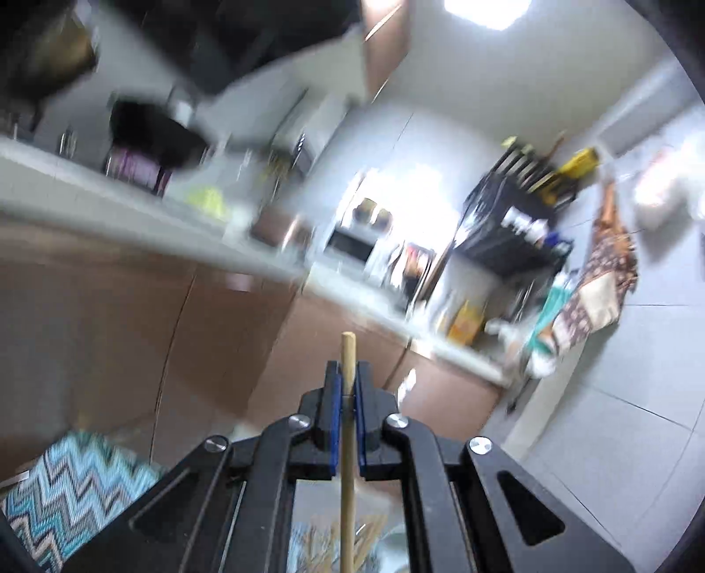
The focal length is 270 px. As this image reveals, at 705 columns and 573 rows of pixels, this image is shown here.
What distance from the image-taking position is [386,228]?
1.478 m

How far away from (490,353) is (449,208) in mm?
878

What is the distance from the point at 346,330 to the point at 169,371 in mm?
643

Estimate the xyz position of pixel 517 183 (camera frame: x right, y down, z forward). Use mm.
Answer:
(773, -517, 980)

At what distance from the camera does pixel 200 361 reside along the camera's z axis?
51.3cm

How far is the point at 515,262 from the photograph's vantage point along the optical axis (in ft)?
3.564

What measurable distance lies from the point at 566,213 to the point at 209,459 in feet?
4.579

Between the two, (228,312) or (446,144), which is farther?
(446,144)

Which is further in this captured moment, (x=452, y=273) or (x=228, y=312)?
(x=452, y=273)

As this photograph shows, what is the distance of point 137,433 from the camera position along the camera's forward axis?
13.62 inches

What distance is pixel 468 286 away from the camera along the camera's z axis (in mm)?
1446

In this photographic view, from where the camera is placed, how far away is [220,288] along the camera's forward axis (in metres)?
0.480

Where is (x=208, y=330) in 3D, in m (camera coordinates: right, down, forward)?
(-0.289, 0.069, 0.498)

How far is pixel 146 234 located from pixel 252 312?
17.59 inches

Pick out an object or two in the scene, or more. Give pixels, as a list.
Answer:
- single chopstick [347, 440]

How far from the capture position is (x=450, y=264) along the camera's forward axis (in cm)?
146.2

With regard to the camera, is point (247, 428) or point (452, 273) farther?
point (452, 273)

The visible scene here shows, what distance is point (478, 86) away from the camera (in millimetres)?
1049
